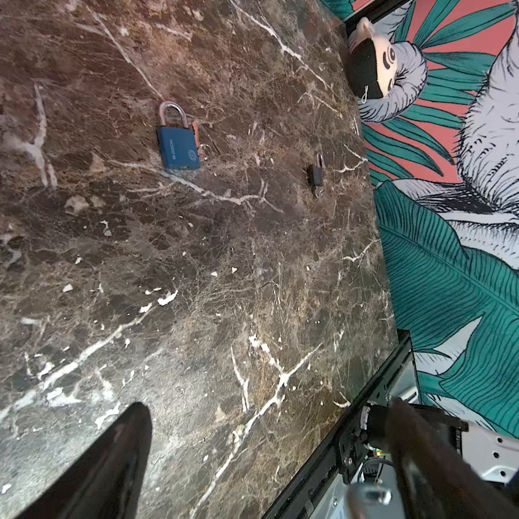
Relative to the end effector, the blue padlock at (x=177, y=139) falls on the left.
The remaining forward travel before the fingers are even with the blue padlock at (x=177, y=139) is 9 inches.
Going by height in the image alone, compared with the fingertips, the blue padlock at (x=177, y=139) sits higher.
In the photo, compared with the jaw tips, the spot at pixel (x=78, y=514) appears lower.
